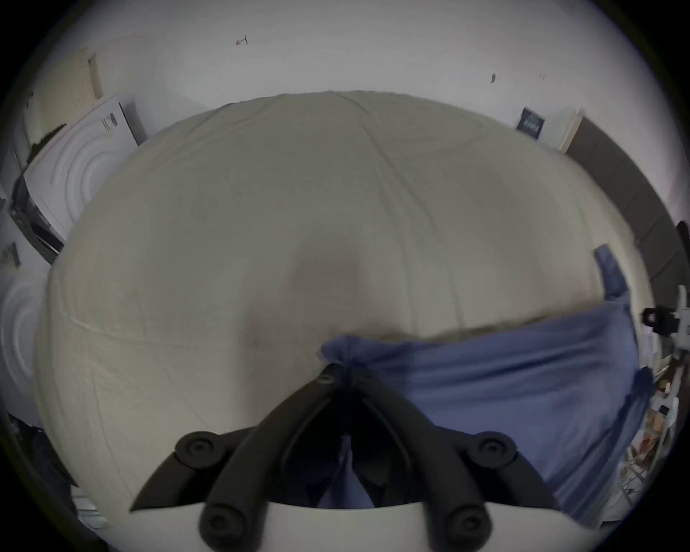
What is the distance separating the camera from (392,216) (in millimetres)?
187

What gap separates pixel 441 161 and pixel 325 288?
273 millimetres

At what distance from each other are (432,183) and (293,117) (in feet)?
1.064

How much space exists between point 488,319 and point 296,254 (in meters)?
0.167

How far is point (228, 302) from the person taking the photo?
135mm

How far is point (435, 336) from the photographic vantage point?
0.133 meters

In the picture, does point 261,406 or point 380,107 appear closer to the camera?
point 261,406

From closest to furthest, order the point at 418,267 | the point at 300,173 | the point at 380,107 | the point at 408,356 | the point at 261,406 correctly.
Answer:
the point at 261,406 → the point at 408,356 → the point at 418,267 → the point at 300,173 → the point at 380,107

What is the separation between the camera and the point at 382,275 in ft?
0.506

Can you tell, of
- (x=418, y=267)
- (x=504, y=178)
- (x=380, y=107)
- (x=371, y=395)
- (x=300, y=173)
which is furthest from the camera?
(x=380, y=107)

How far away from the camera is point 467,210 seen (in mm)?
205

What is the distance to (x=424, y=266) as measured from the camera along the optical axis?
0.528 feet

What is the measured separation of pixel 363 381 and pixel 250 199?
0.646ft

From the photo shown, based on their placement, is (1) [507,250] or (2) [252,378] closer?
(2) [252,378]

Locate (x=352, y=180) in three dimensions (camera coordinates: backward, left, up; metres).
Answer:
(-0.212, -0.008, 0.108)

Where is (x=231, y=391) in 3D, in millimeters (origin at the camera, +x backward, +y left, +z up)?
(-106, 73, -74)

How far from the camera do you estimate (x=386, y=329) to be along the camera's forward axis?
5.28 inches

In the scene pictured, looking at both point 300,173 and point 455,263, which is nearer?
point 455,263

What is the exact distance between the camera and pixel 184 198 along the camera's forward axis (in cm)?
19.1

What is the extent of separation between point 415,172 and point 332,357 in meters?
0.240

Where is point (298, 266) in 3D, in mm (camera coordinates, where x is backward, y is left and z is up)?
(-154, 36, 8)

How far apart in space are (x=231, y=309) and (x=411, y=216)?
0.178 meters

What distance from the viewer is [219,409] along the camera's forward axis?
9.9 cm
